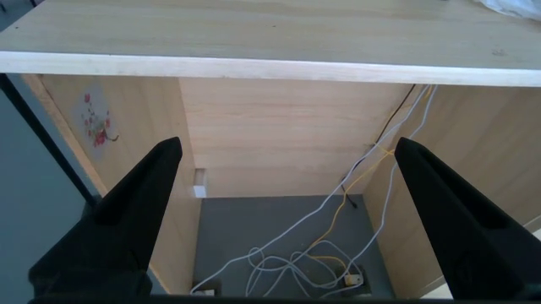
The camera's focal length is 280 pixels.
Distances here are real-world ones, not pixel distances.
The estimated distance from point (258, 225) to point (338, 287) is 0.4 m.
In camera coordinates, point (240, 213) has a depth of 1.3 m.
Straight-line distance, point (222, 255) to point (143, 109): 0.8 m.
Between point (409, 257) and point (143, 109), the nearer to the camera turns out to be point (143, 109).
Point (221, 204) and point (409, 257) sit about 0.8 m from each other.
